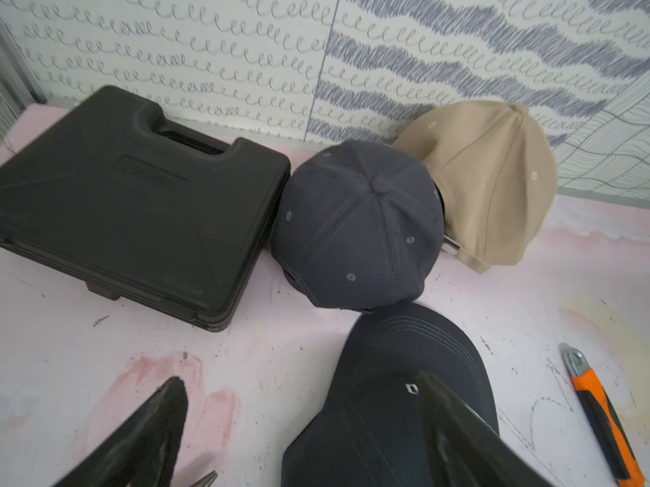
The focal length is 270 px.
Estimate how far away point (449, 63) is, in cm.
34.6
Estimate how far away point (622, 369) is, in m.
0.33
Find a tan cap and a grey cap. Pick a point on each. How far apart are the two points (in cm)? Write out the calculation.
Tan cap: pixel (494, 177), depth ≈ 28.8 cm
Grey cap: pixel (359, 227), depth ≈ 22.5 cm
Difference across the image ≈ 16.4 cm
Depth difference = 28.8 - 22.5 = 6.3 cm
Straight-line distance = sqrt(difference across the image^2 + depth difference^2) = sqrt(16.4^2 + 6.3^2) = 17.6 cm
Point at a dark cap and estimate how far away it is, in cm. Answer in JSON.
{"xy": [394, 350], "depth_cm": 26.4}
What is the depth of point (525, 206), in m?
0.29
